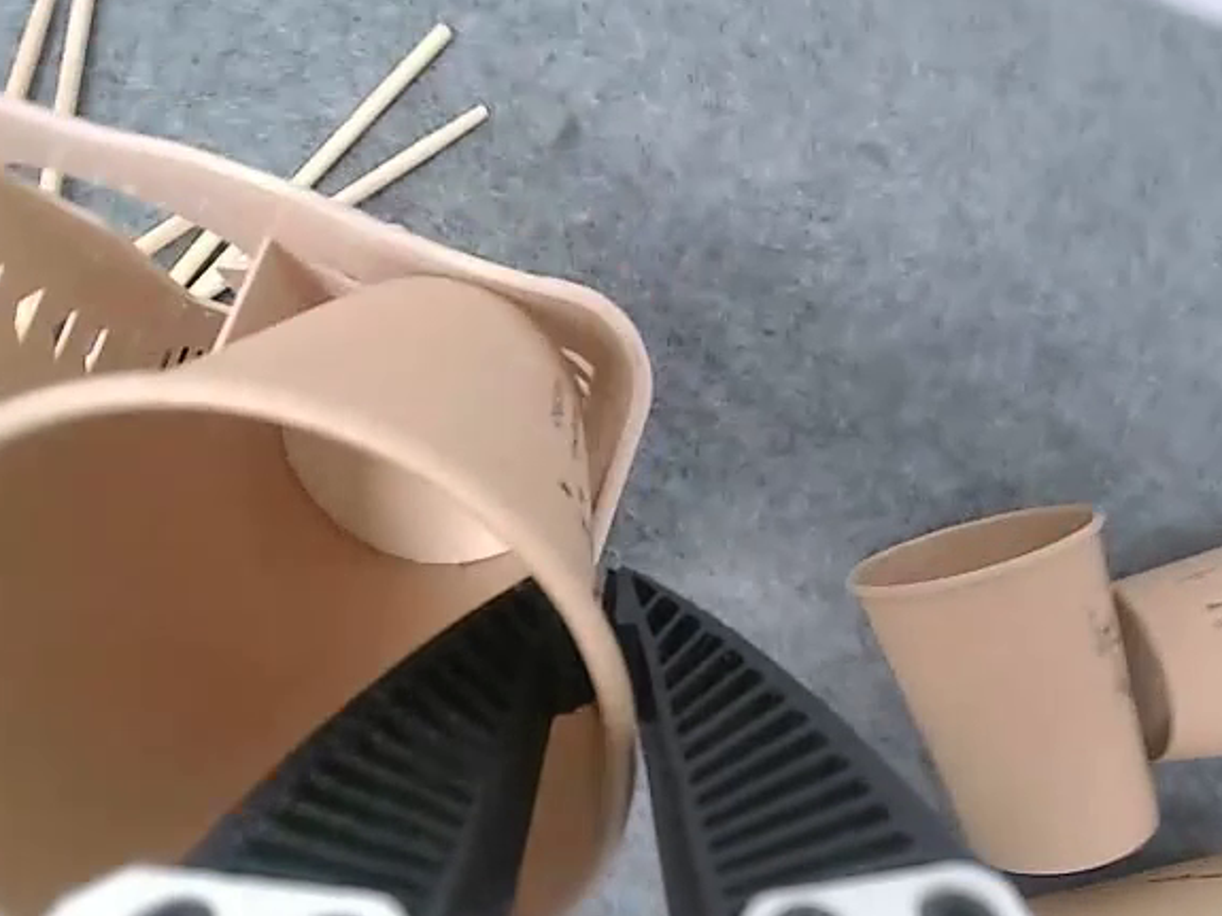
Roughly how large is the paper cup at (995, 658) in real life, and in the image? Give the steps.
Physical size ≈ 10.2 cm
Edges: (970, 523), (1036, 871)
Size in pixels = √((1036 - 970)² + (871 - 523)²) = 354 px
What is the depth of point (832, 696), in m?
0.308
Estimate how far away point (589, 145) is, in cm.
33.7
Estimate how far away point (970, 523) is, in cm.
31.3
